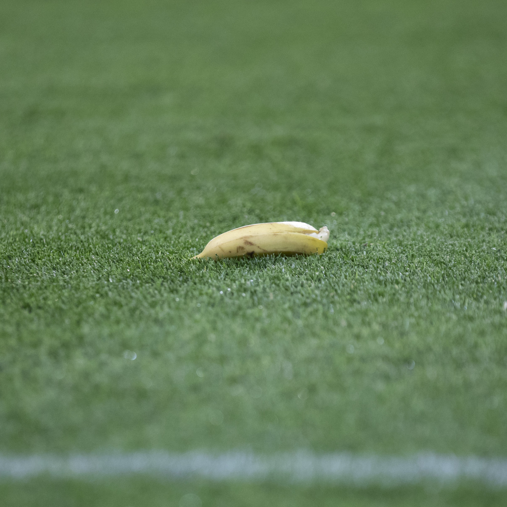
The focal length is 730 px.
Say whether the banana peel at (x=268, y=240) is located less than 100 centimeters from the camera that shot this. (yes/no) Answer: yes
